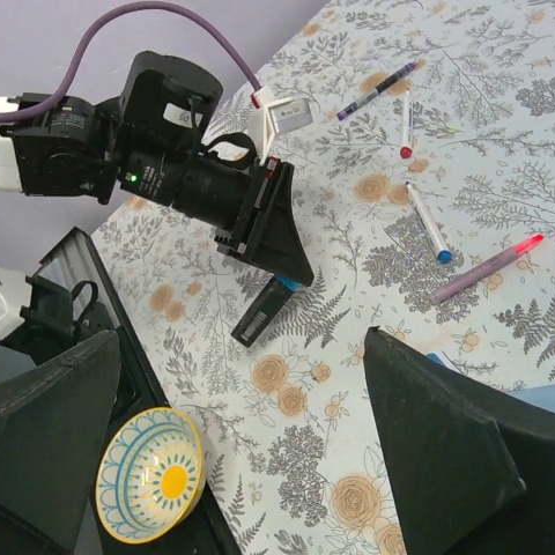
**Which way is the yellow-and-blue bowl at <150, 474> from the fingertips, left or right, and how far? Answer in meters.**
0.10 to the left

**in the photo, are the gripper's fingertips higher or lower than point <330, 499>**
higher

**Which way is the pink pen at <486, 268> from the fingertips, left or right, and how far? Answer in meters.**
0.21 to the right

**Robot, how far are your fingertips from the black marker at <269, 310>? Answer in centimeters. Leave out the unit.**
31

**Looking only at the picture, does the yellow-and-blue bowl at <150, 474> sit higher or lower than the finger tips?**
lower

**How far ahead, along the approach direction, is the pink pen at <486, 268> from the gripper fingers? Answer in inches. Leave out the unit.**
7

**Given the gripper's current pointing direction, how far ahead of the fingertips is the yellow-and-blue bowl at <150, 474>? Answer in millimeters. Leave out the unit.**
68

